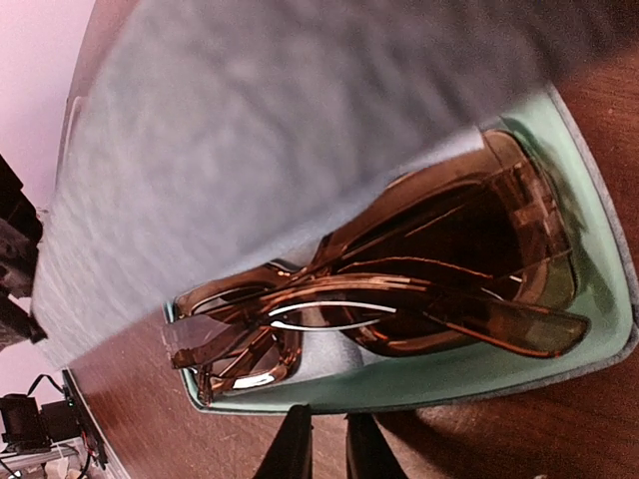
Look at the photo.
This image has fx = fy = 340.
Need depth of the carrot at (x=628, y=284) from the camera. I can't spot any carrot.
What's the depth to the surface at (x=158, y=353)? 18.2 cm
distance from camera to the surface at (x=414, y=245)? 8.0 cm
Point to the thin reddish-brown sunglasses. (x=399, y=299)
